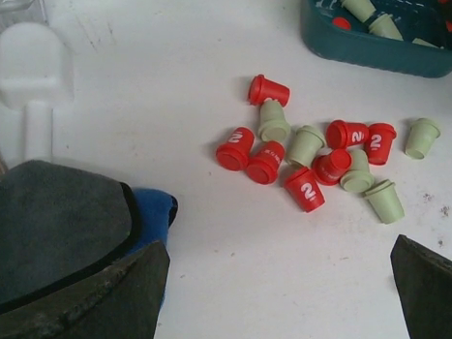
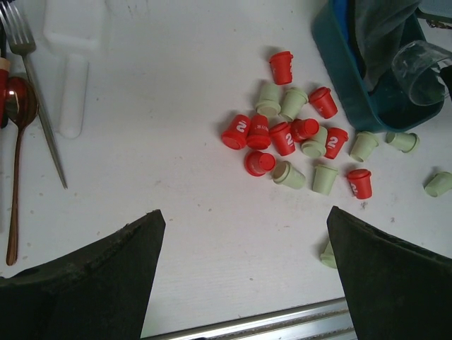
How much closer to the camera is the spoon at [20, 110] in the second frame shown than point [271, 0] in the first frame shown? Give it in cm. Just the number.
22.1
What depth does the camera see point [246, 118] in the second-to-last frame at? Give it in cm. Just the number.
45.2
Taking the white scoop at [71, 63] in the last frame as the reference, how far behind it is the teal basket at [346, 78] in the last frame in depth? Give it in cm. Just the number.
8.9
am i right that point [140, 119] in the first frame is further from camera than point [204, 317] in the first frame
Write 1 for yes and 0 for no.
1
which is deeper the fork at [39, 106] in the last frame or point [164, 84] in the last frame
point [164, 84] in the last frame
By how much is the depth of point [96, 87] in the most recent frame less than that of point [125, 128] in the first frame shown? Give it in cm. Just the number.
7.3
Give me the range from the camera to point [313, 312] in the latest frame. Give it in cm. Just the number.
41.7
